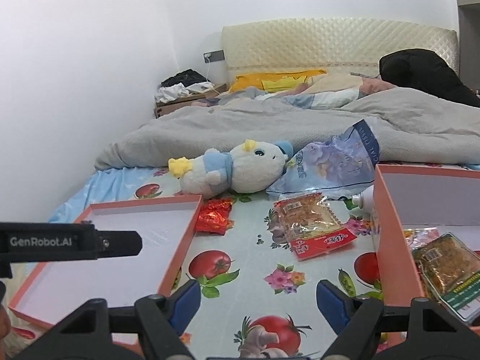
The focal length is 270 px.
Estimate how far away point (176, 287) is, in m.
0.384
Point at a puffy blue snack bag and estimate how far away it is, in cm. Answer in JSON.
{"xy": [337, 169], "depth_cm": 52.7}
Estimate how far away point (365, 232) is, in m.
0.441
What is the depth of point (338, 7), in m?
1.436
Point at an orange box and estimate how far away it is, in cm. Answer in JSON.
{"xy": [478, 206], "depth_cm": 37.5}
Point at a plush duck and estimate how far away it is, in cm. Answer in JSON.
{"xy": [253, 165], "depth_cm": 53.1}
